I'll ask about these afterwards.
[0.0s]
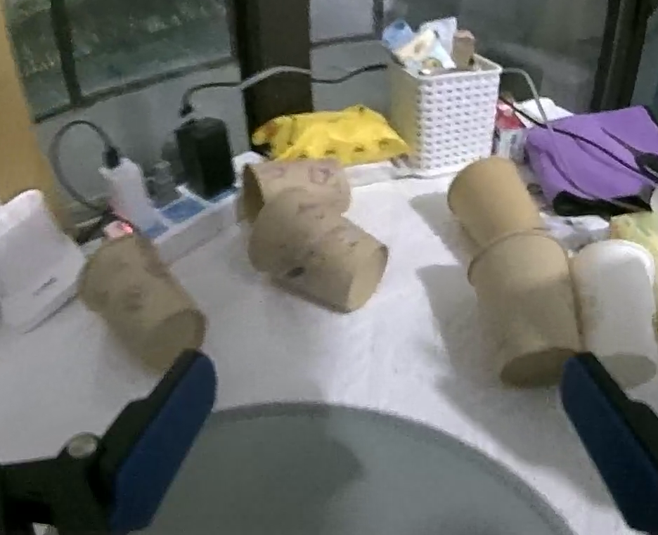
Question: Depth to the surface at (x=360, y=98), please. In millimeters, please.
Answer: about 547 millimeters

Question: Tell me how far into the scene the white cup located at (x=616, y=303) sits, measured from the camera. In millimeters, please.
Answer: about 222 millimeters

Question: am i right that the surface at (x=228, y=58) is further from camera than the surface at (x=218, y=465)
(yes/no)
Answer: yes

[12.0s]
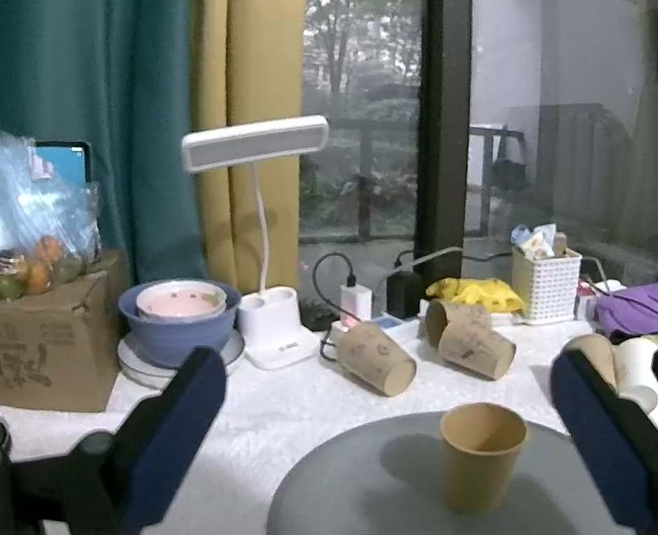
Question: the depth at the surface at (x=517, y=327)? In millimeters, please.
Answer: about 668 millimeters

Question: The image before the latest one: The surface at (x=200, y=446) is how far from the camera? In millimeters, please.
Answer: about 241 millimeters

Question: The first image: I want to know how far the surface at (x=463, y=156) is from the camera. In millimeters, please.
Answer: about 447 millimeters

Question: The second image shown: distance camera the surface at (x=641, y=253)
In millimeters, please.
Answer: about 1086 millimeters

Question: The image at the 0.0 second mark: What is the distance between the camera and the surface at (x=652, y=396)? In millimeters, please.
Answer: about 224 millimeters

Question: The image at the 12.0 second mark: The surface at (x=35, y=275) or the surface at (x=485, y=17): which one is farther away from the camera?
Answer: the surface at (x=485, y=17)

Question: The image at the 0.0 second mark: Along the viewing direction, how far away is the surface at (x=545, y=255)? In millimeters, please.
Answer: about 250 millimeters

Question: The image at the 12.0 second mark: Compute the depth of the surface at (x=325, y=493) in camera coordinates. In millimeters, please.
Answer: about 345 millimeters

